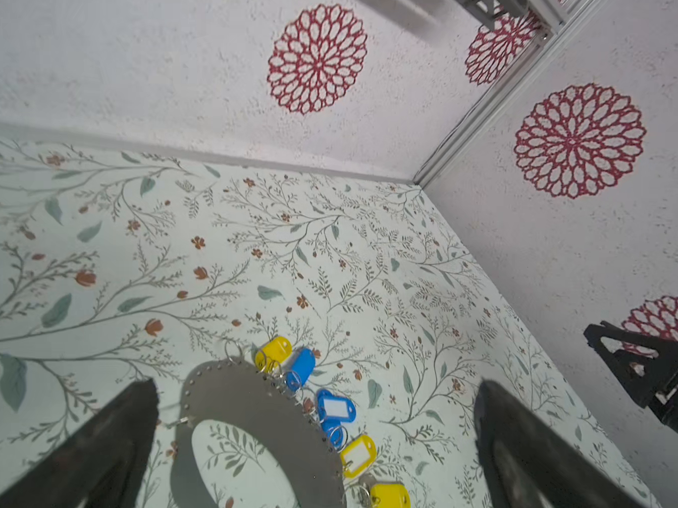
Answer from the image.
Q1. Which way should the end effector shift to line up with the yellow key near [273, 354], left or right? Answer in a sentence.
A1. To center on the yellow key near [273, 354], the arm must translate left.

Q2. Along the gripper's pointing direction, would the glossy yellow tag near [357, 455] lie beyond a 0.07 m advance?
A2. Yes

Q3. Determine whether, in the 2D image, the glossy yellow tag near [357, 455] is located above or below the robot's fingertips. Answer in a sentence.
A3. The glossy yellow tag near [357, 455] appears below the robot's fingertips in the 2D image.

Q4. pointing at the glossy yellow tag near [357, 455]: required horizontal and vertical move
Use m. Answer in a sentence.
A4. For the TCP to aim directly at the glossy yellow tag near [357, 455], the required in-plane correction is 0.046 m to the right and 0.264 m down.

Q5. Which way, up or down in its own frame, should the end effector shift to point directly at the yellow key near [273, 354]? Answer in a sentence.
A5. In the gripper frame, the vertical direction toward the yellow key near [273, 354] is down.

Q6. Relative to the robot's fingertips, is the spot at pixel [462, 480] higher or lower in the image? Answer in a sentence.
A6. In the image, the spot at pixel [462, 480] appears lower than the robot's fingertips.

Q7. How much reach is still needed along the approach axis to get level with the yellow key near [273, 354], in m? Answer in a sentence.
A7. The gripper's remaining advance to be level with the yellow key near [273, 354] is 0.190 m.

